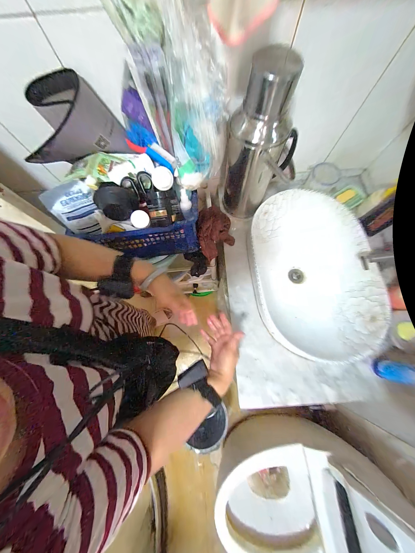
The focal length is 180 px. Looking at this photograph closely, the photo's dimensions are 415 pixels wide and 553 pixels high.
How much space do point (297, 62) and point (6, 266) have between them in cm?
60.3

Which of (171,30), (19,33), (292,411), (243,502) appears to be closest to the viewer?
(171,30)

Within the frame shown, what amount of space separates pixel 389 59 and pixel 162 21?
528mm

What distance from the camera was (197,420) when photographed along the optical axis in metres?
0.382

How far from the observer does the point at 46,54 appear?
14.90 inches

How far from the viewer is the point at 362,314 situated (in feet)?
1.914

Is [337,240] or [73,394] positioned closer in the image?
[73,394]

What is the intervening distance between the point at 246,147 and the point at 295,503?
142.1 cm

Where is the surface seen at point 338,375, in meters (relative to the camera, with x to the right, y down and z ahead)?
(0.397, 0.300, 0.537)

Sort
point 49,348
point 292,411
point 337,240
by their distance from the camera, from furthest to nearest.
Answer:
1. point 292,411
2. point 337,240
3. point 49,348

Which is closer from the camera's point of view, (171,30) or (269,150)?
(171,30)

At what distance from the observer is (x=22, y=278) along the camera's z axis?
0.228 metres

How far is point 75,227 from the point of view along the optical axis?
500 millimetres

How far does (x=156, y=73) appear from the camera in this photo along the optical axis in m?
0.322

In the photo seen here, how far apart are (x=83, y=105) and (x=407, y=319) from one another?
106.6cm

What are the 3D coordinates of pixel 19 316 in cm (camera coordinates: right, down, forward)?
(-22.8, 4.8, 21.6)

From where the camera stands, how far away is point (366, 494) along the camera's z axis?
537 millimetres

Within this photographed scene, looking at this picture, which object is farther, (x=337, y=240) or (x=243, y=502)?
(x=243, y=502)

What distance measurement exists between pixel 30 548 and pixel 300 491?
1197 millimetres

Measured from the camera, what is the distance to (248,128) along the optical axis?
421 mm

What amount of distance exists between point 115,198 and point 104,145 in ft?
0.514

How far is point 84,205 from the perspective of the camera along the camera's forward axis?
1.570 ft

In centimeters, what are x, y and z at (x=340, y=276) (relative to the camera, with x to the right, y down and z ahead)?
(48.8, -0.1, 65.3)
